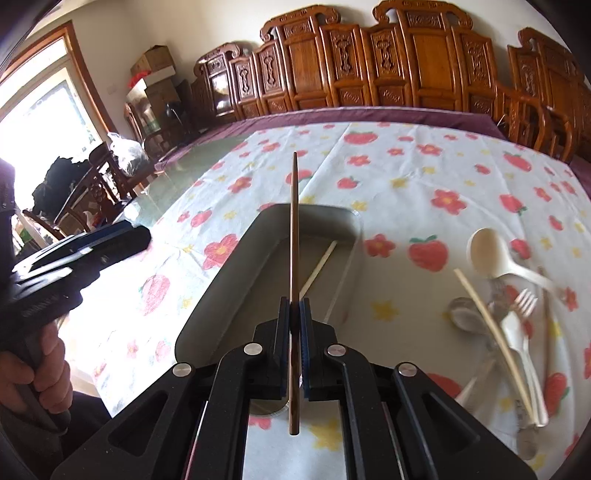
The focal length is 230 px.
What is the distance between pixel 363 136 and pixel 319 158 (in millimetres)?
137

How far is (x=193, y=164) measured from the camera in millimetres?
672

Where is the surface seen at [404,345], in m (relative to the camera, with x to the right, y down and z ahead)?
(0.098, 0.086, 0.172)

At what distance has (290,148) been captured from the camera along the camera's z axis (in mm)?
502

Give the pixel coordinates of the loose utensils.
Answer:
(512,332)

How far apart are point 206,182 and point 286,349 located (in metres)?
0.52

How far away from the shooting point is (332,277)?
0.24m

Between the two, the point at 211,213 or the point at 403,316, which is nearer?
the point at 403,316

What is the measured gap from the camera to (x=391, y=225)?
0.27 m

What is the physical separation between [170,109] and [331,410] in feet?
6.29

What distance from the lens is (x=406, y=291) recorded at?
8.13 inches

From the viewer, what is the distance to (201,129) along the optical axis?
1599mm

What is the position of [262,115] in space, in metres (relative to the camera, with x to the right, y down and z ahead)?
(-0.213, -0.890, 1.318)

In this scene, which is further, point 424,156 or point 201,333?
point 424,156

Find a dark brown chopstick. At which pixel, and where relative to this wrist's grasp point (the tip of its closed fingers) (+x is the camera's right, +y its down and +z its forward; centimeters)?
(294, 229), offset (-0.1, -5.0, 2.0)

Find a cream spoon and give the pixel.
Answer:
(495, 255)

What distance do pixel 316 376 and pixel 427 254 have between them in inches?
8.42

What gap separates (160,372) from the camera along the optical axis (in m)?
0.21

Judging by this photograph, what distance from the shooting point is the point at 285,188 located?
1.273 ft

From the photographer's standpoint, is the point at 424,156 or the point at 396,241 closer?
the point at 396,241
